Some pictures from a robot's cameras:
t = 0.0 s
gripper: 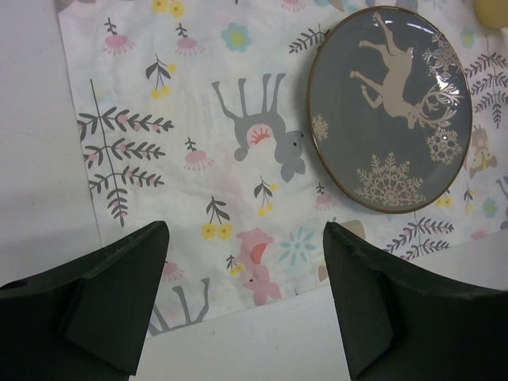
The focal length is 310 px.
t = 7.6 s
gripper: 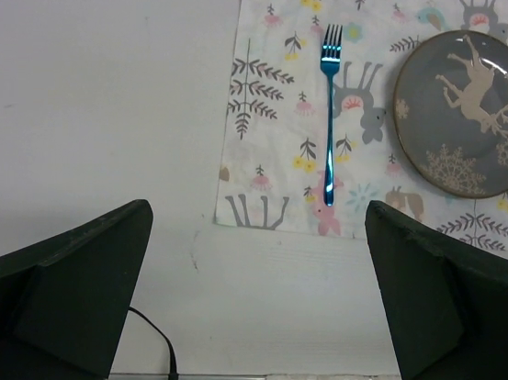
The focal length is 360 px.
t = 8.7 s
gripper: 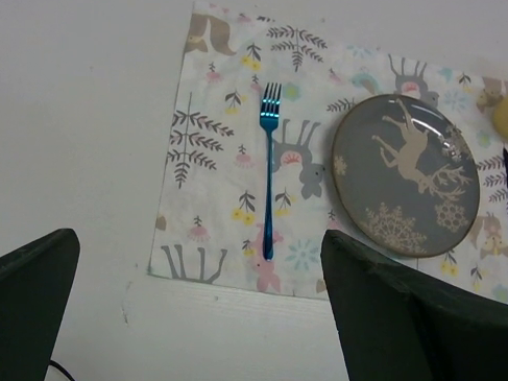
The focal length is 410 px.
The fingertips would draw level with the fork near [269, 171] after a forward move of 9.5 inches.
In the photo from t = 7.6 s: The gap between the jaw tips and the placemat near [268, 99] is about 11.1 inches.
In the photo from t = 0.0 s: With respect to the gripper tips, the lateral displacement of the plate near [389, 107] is 5.8 inches right.
